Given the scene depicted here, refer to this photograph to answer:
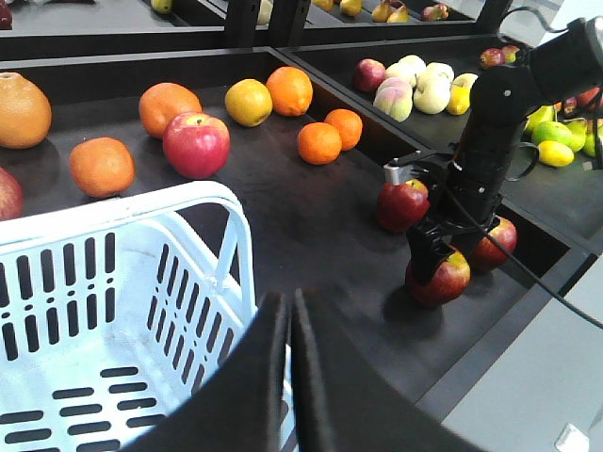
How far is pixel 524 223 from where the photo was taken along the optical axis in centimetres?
70.2

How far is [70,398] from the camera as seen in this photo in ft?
1.331

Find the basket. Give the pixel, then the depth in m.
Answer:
[142, 206], 0.248 m

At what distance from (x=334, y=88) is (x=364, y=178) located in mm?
213

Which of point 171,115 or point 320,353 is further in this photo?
point 171,115

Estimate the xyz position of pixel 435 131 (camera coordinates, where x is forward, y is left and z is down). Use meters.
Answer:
(1.045, -0.326, -0.169)

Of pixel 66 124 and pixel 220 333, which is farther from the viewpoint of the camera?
pixel 66 124

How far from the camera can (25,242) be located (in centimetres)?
21.4

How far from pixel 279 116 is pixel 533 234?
49.4cm

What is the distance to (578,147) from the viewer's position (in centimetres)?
109.0

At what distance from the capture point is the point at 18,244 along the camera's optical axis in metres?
0.212

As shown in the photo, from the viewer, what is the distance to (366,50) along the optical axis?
3.917 ft

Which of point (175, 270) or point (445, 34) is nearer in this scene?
point (175, 270)

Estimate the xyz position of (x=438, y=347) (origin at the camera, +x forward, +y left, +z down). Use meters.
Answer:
(0.553, -0.175, 0.166)

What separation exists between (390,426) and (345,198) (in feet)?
2.262

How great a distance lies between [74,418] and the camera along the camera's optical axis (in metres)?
0.395

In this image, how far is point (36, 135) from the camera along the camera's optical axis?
24.76 inches

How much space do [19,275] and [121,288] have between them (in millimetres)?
83
